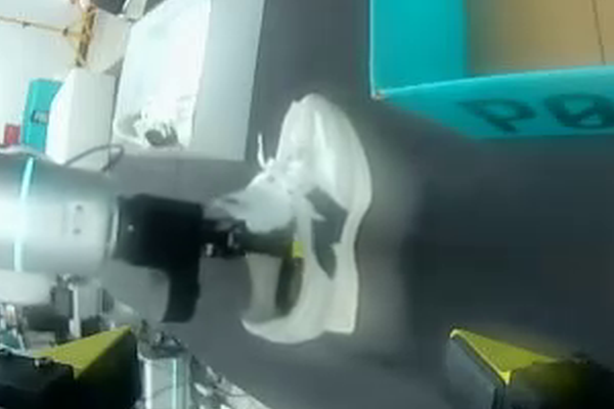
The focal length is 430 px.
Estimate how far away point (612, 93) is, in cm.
20.0
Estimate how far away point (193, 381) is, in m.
2.09
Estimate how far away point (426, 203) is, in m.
0.43
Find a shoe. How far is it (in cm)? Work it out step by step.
Pixel: (308, 195)
Edge pixels: (281, 127), (322, 332)
Size in pixels = sqrt((322 - 281)^2 + (332 - 127)^2) = 209 px
Physical size: about 23.8 cm
Depth = focal length * physical size / size in pixels = 430 * 23.8 / 209 = 49.0 cm
